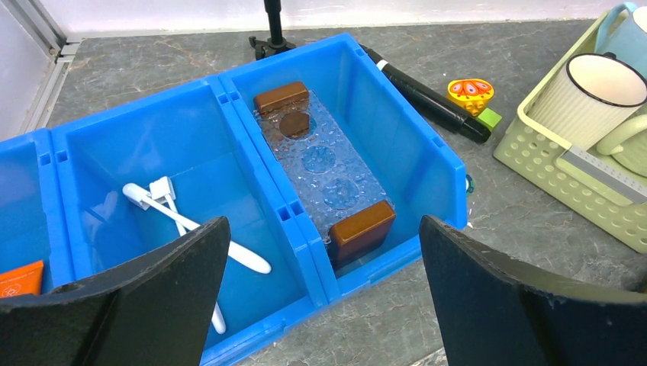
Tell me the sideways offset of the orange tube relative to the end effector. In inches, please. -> left by 11.4
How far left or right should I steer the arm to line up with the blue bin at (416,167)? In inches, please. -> right by 3.6
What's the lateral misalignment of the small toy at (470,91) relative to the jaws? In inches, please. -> right by 7.6
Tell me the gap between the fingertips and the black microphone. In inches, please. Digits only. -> 13.2
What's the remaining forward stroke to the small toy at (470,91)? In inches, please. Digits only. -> 11.5
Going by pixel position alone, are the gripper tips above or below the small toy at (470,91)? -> below
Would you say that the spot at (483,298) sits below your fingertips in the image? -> yes
